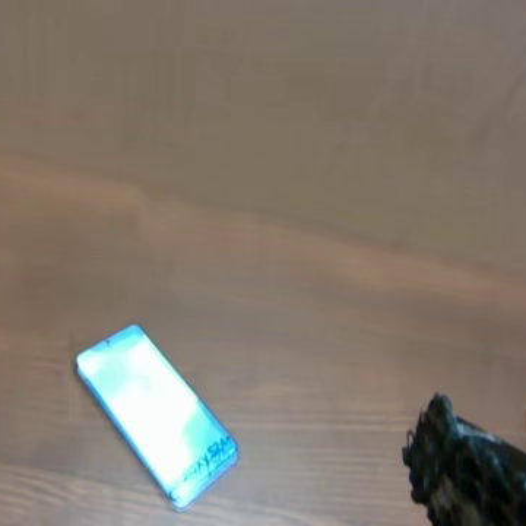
Question: What's the biggest dimension of the phone?
Answer: 16.0 cm

